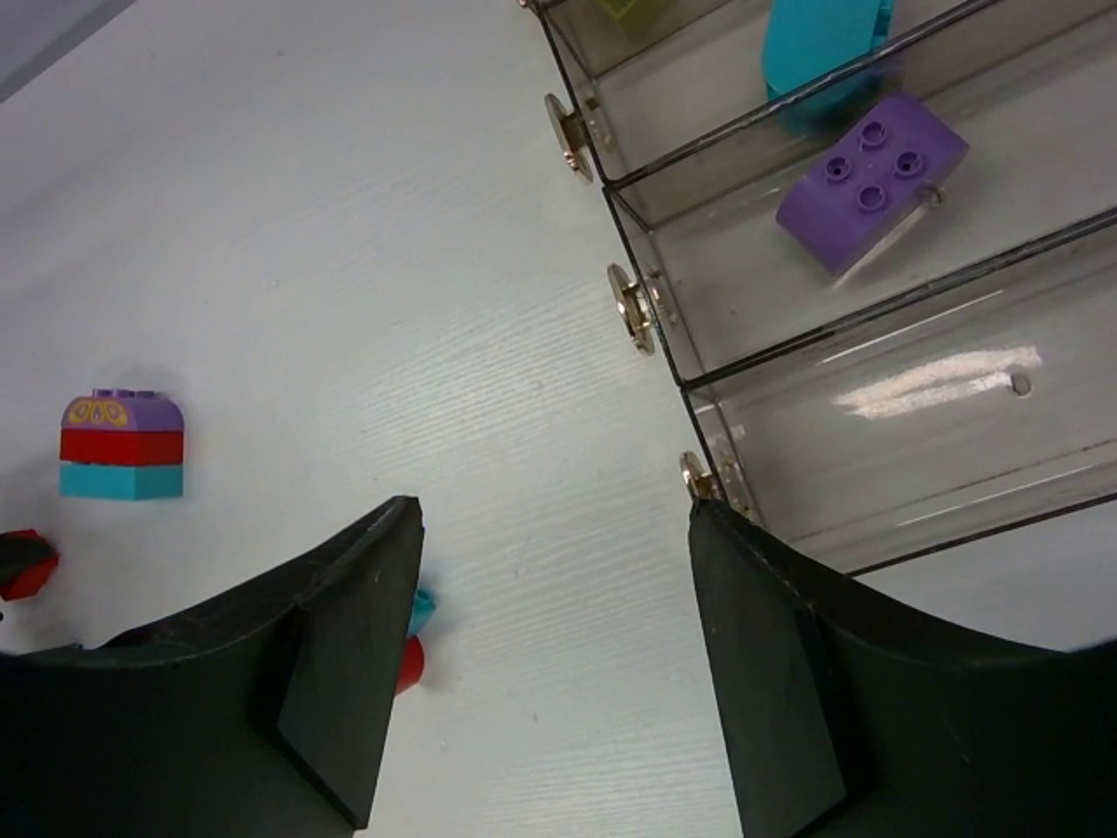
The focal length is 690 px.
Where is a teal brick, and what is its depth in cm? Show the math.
Pixel: (79, 480)
Endpoints: (59, 480), (181, 484)
Size in the image = √((181 − 59)² + (484 − 480)²) = 122 px
Real size ≈ 7.0 cm
Depth = focal length × real size / size in the image = 690 × 7.0 / 122 = 39.6 cm
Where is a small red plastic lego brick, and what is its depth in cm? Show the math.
Pixel: (28, 559)
Endpoints: (29, 529), (29, 597)
Size in the image = 597 − 529 = 68 px
Real size ≈ 4.4 cm
Depth = focal length × real size / size in the image = 690 × 4.4 / 68 = 44.6 cm
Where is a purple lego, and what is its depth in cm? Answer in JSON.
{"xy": [897, 156], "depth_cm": 23.5}
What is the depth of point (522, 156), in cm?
33.3
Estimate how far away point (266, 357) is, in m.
0.386
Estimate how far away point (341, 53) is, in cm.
37.3
